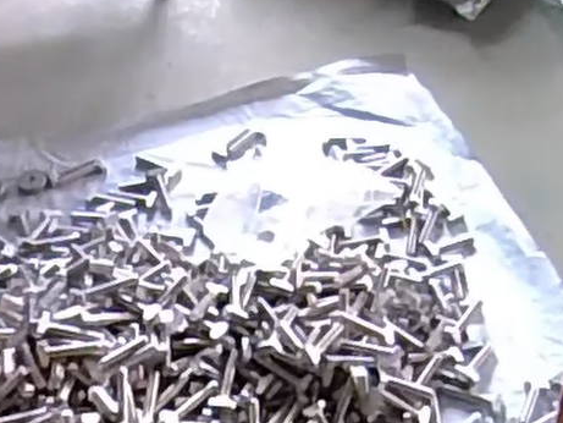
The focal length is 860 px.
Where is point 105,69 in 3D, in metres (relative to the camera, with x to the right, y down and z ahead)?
(-0.225, -0.183, 1.113)

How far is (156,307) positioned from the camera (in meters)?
0.78

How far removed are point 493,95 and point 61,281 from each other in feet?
1.94

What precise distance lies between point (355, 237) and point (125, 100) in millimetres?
353

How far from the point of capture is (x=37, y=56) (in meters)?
1.13

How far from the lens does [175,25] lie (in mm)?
1185

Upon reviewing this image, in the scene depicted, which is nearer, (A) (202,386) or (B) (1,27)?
(A) (202,386)

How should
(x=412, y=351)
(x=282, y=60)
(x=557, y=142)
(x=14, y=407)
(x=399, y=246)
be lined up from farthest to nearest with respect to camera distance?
(x=282, y=60), (x=557, y=142), (x=399, y=246), (x=412, y=351), (x=14, y=407)

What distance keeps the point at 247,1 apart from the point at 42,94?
1.064 feet

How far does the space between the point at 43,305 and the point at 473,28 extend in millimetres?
707

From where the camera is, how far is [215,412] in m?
0.73

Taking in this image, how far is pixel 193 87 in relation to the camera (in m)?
1.09

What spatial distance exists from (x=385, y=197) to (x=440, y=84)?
0.907ft

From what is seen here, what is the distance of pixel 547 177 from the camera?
100.1cm

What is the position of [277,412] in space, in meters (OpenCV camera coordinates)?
(-0.003, 0.169, 0.741)

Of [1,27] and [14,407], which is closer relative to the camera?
[14,407]

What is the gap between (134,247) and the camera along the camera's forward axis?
85.3 cm

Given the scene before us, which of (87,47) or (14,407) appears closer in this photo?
(14,407)

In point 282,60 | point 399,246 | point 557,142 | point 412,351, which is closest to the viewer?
point 412,351

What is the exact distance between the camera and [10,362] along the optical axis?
727 mm

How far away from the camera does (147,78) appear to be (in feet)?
3.61

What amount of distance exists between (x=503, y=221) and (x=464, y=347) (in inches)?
6.86

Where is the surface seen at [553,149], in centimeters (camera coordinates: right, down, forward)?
(32.9, -7.4, 102.3)
